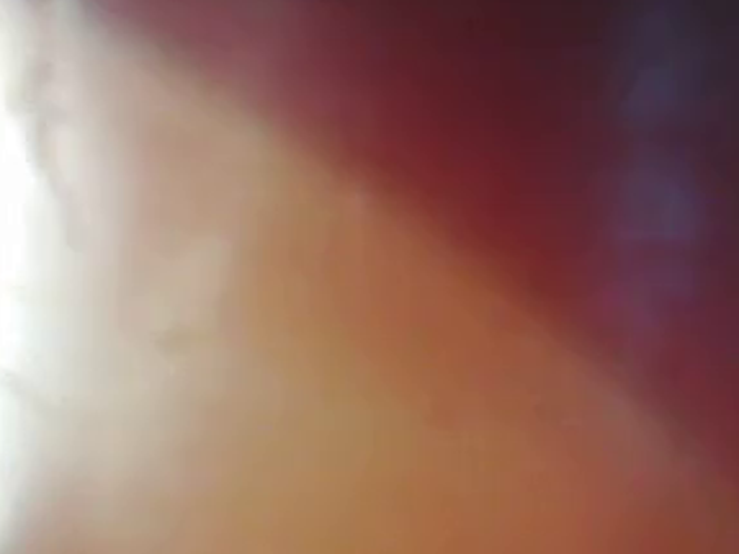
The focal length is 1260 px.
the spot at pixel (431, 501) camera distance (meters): 0.07
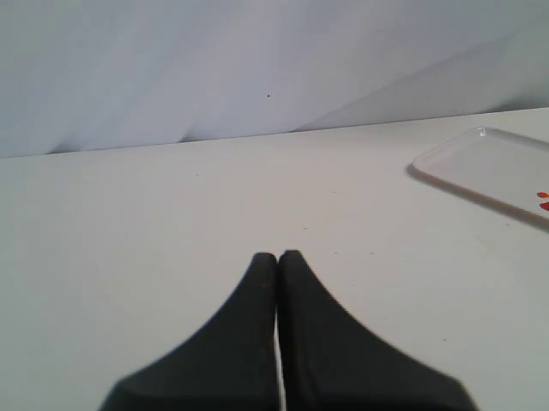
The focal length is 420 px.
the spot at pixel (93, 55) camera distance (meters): 0.57
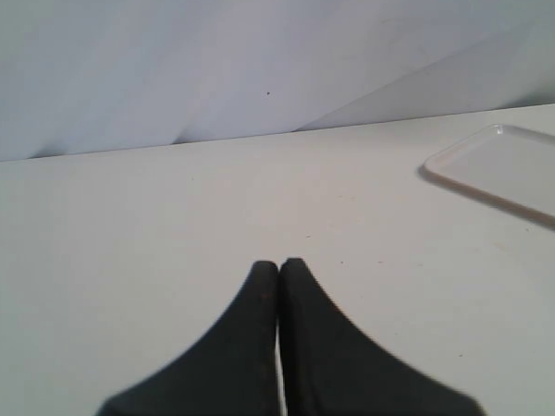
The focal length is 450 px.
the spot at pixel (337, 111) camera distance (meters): 0.66
